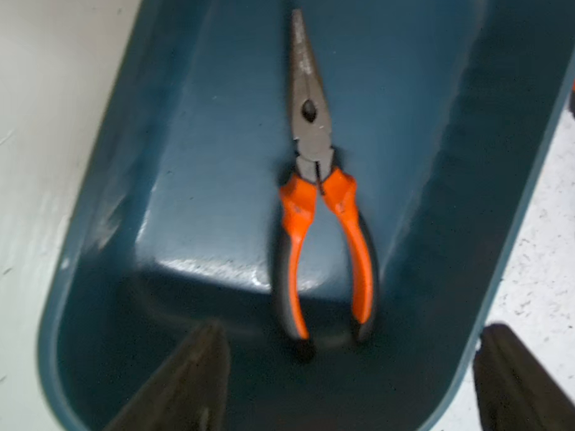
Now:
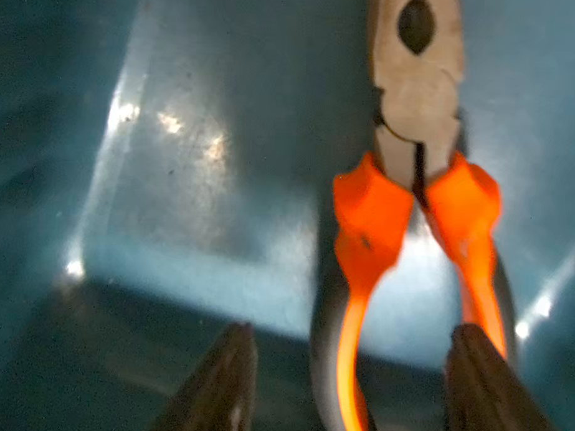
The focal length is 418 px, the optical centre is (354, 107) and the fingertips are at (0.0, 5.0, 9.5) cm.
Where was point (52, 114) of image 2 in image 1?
[140, 171]
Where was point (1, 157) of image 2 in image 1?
[125, 190]
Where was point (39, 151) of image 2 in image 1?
[132, 190]
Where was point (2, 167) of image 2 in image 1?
[119, 197]
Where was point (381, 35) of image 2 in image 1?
[295, 116]
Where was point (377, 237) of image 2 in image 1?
[302, 208]
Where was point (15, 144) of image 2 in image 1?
[129, 184]
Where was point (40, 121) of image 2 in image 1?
[135, 174]
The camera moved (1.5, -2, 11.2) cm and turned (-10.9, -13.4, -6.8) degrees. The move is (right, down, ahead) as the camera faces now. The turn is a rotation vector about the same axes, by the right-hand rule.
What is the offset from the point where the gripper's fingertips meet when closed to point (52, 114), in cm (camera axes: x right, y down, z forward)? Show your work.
In image 1: (140, 171)
Lens distortion: small
With the camera's turn undone = (140, 171) rotated by (10.9, 13.4, 6.8) degrees = (252, 71)
Parallax in x = 252 - 52 = 200 px
Pixels from centre = 252 - 354 = -102 px
Depth = (focal length * move right - pixels from centre * move ahead) / parallax = (418 * 1.5 - (-102) * 11.2) / 200 = (627 - (-1142.4)) / 200 = 1769.4 / 200 = 8.8 cm
Right of the camera = (x - centre x) * depth / focal length = (52 - 354) * 8.8 / 418 = -6.4 cm
Down from the camera = (y - centre y) * depth / focal length = (114 - 107) * 8.8 / 418 = 0.1 cm
Offset = (right, down, depth) - fingertips = (-6.4, 0.1, 8.8) - (0.0, 5.0, 9.5) = (-6.4, -4.9, -0.7) cm
Between the fingers? no
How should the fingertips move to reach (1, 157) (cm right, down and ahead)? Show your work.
In image 1: (125, 190)
Lens distortion: small
With the camera's turn undone = (125, 190) rotated by (10.9, 13.4, 6.8) degrees = (239, 86)
Parallax in x = 239 - 1 = 238 px
Pixels from centre = 239 - 354 = -115 px
Depth = (focal length * move right - pixels from centre * move ahead) / parallax = (418 * 1.5 - (-115) * 11.2) / 238 = (627 - (-1288)) / 238 = 1915 / 238 = 8.0 cm
Right of the camera = (x - centre x) * depth / focal length = (1 - 354) * 8.0 / 418 = -6.8 cm
Down from the camera = (y - centre y) * depth / focal length = (157 - 107) * 8.0 / 418 = 1.0 cm
Offset = (right, down, depth) - fingertips = (-6.8, 1.0, 8.0) - (0.0, 5.0, 9.5) = (-6.8, -4.0, -1.5) cm
Between the fingers? no
